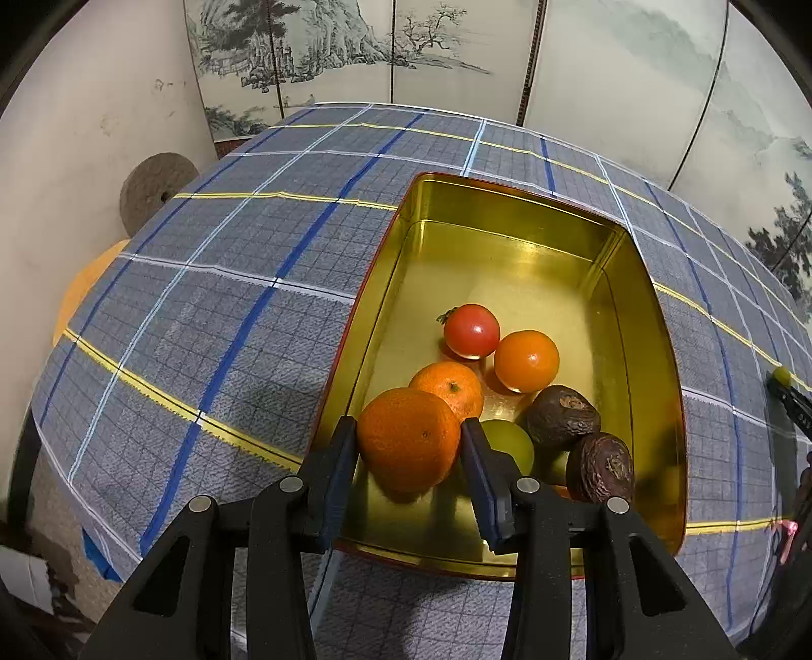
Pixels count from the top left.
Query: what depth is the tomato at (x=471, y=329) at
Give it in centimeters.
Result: 16.3 centimeters
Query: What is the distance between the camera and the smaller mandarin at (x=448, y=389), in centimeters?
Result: 14.0 centimeters
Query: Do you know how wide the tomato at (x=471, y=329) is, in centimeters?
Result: 3.1 centimeters
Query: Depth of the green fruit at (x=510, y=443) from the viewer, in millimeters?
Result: 125 millimeters
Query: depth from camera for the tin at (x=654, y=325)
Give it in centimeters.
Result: 15.3 centimeters
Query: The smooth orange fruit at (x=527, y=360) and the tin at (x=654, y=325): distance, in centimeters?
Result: 9.9 centimeters
